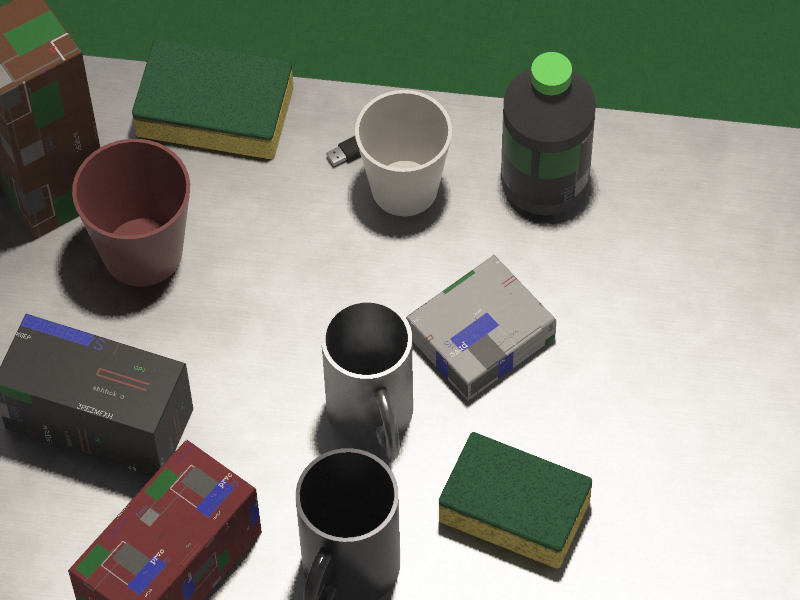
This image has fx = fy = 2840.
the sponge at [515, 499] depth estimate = 2.06 m
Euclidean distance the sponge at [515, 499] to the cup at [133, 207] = 0.39 m
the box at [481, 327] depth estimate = 2.14 m
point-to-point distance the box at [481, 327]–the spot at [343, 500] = 0.18 m
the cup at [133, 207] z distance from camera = 2.21 m
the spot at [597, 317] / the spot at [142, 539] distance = 0.41 m
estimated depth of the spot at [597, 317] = 2.17 m
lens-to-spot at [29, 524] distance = 2.09 m
